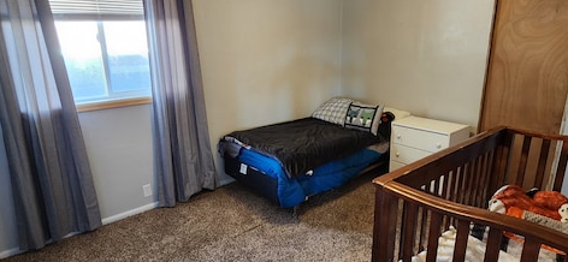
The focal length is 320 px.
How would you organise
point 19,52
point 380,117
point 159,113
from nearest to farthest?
point 19,52 < point 159,113 < point 380,117

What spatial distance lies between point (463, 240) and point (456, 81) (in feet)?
7.45

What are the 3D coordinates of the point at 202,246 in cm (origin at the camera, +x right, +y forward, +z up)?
(-56, 221, -80)

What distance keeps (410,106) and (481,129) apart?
68cm

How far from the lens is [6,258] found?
210cm

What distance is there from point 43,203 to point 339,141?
88.4 inches

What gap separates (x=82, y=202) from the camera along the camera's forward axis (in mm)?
2307

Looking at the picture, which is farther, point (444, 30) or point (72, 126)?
point (444, 30)

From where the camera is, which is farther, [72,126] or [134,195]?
[134,195]

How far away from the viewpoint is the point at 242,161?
2788 millimetres

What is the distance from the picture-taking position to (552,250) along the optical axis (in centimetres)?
140

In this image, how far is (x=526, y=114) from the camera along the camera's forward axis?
8.44ft

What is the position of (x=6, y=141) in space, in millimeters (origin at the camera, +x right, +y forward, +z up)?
(-1694, 1934, -61)

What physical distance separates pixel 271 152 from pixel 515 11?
2229 mm

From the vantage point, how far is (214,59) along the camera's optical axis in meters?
2.83

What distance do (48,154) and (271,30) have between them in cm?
213

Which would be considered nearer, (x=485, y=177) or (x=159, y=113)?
(x=485, y=177)

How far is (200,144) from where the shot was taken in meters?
2.79

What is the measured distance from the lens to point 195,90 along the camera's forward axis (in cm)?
264

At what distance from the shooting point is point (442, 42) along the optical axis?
292 centimetres

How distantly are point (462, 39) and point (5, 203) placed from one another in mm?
3717

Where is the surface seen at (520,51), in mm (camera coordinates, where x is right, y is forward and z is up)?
(1885, 2512, 640)

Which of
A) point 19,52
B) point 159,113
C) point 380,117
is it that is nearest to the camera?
point 19,52
